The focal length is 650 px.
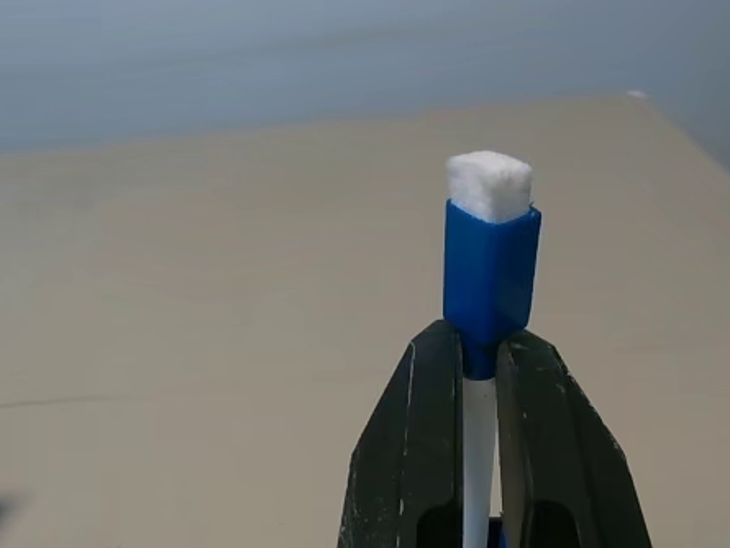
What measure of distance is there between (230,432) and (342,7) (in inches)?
40.15

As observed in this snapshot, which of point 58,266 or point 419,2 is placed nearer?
point 58,266

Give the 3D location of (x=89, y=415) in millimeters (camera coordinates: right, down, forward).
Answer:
(-192, 99, 463)

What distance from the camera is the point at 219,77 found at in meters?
1.328

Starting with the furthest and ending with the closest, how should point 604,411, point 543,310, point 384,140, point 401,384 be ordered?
1. point 384,140
2. point 543,310
3. point 604,411
4. point 401,384

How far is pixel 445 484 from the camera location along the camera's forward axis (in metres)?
0.082

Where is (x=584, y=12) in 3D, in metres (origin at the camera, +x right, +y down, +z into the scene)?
(0.425, -0.505, 1.220)

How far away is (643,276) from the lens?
517 millimetres

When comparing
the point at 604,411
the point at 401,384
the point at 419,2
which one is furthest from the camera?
the point at 419,2

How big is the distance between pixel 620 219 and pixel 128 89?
109.0 centimetres

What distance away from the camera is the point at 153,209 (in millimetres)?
769

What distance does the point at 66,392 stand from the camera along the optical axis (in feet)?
1.602

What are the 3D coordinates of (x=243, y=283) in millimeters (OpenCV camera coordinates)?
(-108, 8, 594)

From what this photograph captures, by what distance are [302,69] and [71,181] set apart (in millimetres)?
572

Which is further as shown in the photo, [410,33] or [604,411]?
[410,33]

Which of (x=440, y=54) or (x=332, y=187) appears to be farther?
(x=440, y=54)

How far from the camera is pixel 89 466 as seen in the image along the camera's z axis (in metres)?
0.419

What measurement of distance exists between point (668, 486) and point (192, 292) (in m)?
0.419

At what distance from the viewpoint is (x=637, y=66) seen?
127.0 cm

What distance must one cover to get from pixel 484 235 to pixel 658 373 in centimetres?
36.8

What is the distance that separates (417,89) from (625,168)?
693 mm

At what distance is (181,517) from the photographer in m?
0.373

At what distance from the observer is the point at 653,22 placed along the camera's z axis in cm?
122.2
